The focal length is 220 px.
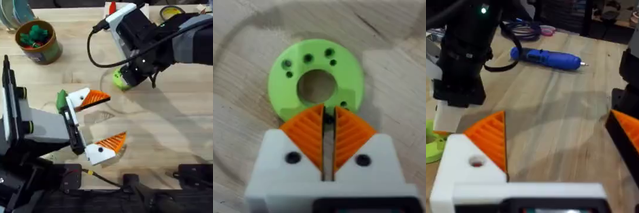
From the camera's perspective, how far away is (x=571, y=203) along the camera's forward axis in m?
0.096

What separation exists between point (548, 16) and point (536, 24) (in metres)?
0.880

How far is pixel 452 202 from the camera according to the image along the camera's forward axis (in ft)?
0.331

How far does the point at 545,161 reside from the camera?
36.3 centimetres

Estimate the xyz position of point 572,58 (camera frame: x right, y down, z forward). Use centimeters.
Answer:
(11.2, -13.3, 62.3)

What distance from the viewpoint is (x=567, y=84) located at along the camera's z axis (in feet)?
1.906

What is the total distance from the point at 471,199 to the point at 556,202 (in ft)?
0.127

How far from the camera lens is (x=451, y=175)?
0.114m

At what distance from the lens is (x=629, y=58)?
0.417 m

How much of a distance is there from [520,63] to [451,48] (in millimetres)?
419

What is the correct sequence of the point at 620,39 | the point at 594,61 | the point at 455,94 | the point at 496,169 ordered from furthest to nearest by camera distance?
1. the point at 620,39
2. the point at 594,61
3. the point at 455,94
4. the point at 496,169

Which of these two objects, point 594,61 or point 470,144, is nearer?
point 470,144

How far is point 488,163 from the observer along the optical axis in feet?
0.413

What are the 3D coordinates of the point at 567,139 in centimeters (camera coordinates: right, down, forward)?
(6.4, 6.2, 41.5)

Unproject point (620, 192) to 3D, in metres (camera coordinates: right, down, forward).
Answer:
(0.132, 0.129, 0.342)

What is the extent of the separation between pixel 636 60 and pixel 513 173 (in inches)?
11.36

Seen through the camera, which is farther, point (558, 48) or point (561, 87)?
point (558, 48)

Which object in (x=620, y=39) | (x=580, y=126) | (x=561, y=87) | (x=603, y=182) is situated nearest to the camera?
(x=603, y=182)

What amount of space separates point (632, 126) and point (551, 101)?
0.336 m

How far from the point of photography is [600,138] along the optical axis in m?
0.433

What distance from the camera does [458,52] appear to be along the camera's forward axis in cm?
23.8

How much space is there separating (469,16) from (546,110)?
29.7cm

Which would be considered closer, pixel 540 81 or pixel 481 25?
pixel 481 25
